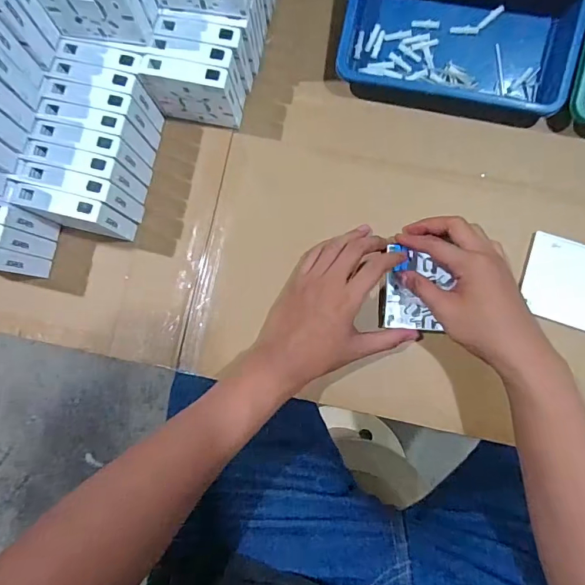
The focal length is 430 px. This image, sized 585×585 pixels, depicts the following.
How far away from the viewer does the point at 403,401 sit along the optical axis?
1.488 ft

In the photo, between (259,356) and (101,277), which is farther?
(101,277)

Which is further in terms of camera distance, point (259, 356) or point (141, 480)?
point (259, 356)

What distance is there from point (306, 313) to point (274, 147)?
0.202 metres

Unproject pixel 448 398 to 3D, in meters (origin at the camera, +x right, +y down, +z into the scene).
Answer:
(0.159, 0.107, 0.442)

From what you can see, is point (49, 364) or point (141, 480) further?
point (49, 364)

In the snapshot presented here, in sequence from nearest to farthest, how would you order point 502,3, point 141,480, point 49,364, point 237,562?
point 141,480, point 237,562, point 502,3, point 49,364

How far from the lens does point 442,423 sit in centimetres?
44.5

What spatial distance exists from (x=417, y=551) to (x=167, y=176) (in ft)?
1.475

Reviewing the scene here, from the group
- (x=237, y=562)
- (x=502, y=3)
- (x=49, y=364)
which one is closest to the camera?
(x=237, y=562)

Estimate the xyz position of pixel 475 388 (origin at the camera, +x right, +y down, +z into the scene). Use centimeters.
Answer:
(18.7, 9.7, 44.2)

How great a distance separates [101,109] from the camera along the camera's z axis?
400 mm

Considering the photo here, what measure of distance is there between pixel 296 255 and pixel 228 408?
0.200 m

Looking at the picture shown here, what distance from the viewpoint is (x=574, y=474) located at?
1.105 ft

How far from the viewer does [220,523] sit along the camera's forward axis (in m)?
0.410

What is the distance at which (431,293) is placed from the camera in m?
0.399

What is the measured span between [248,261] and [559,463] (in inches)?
13.33

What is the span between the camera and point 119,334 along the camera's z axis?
471 mm

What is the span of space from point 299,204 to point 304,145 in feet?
0.221

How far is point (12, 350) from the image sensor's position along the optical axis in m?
1.233

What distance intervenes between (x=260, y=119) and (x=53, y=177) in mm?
223

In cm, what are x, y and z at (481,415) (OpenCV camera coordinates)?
(19.1, 12.3, 43.9)

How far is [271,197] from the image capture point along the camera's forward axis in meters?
0.484
